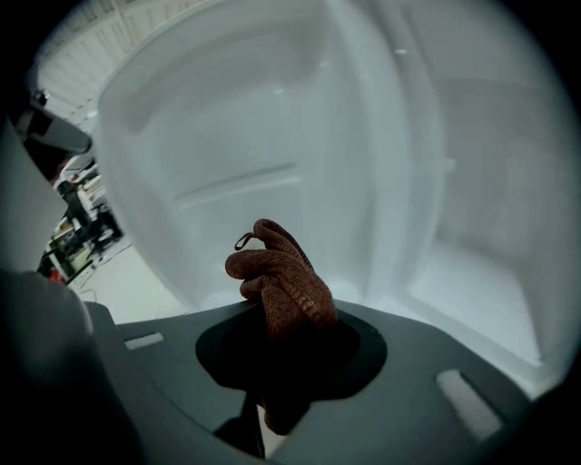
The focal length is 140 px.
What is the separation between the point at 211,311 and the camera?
67mm

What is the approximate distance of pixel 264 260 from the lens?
9.2 centimetres

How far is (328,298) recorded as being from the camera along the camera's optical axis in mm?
74

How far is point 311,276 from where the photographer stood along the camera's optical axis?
0.268 feet

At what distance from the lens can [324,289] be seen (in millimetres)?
77

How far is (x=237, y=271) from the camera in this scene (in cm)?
9.7

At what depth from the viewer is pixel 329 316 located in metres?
0.068

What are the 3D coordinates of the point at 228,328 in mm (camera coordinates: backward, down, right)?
(-56, 49, -32)

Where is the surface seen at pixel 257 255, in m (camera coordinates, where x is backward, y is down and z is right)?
(-0.095, 0.019, -0.025)

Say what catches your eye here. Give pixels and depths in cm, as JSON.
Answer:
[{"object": "bunched reddish-brown cloth", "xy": [281, 281], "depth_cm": 8.1}]

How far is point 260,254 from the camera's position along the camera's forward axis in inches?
3.74
